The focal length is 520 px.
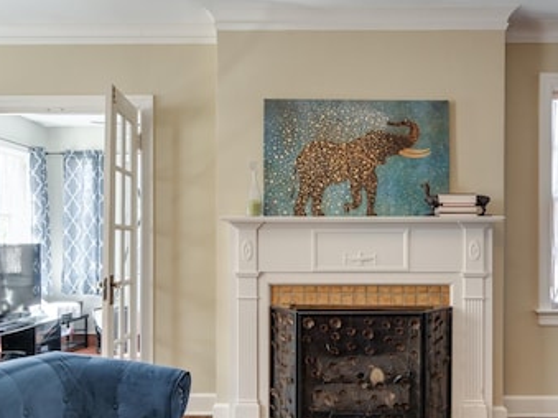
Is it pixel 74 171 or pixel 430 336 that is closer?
pixel 430 336

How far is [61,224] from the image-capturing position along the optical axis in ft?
20.9

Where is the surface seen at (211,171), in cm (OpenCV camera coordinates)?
(-45, -25, 367)

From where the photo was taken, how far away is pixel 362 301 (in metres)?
3.25

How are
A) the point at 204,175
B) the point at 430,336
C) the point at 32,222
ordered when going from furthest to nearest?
the point at 32,222 → the point at 204,175 → the point at 430,336

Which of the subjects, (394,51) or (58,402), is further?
(394,51)

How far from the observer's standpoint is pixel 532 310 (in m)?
3.42

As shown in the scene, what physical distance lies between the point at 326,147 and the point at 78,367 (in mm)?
1954

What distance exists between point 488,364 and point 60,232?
200 inches

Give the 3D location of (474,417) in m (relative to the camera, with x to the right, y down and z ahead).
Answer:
(1.23, 1.31, 3.12)

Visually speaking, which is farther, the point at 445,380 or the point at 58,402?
the point at 445,380

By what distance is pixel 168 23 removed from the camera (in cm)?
370

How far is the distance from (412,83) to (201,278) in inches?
76.4

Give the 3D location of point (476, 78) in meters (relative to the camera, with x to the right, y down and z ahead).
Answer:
(1.30, -0.85, 3.33)

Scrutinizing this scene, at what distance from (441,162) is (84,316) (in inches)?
181

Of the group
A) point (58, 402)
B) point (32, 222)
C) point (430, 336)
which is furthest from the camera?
point (32, 222)

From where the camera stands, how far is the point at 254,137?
3426 millimetres

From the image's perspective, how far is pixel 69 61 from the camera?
150 inches

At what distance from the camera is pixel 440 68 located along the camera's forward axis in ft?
11.1

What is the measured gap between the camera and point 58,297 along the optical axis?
246 inches

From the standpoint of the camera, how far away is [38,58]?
383 centimetres

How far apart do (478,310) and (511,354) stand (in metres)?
0.55

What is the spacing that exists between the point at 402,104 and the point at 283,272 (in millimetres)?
1333
